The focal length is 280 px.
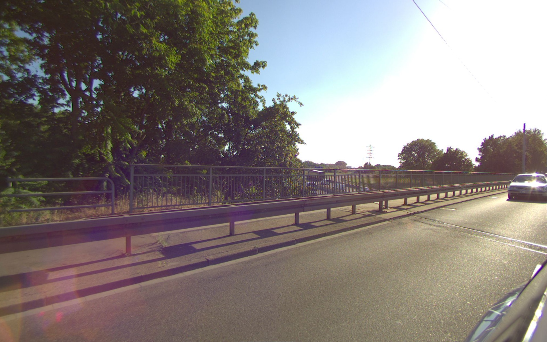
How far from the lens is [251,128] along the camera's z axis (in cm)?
1503

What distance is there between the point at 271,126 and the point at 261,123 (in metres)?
0.71

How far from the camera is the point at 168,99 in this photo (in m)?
9.12

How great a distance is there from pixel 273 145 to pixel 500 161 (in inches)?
2907

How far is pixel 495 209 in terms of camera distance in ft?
34.8

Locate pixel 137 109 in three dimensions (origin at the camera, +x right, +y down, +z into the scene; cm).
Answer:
(-503, -211, 1072)

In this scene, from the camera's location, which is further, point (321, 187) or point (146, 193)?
point (321, 187)

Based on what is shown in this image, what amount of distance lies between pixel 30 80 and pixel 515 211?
1680 centimetres

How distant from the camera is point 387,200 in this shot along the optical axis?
34.6ft

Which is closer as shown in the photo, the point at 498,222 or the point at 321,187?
the point at 498,222

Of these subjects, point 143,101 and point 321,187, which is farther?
point 321,187

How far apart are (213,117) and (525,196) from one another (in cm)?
1868

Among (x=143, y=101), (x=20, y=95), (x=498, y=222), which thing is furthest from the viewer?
(x=143, y=101)

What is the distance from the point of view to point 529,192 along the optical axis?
15.4 meters

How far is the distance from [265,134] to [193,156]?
4701 mm

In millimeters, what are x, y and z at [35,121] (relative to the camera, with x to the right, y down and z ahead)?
(-10333, -1966, 12462)

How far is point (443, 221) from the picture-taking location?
8.17 m

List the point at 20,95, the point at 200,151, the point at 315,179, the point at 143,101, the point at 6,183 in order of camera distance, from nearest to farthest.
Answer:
the point at 6,183 < the point at 20,95 < the point at 143,101 < the point at 315,179 < the point at 200,151

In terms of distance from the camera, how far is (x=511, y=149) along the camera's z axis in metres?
67.5

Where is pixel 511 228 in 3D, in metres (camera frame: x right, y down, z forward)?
(6.16, 1.49, 7.21)

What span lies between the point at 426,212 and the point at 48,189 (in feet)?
39.0

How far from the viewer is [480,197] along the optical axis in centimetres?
1535

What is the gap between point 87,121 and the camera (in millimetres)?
8168
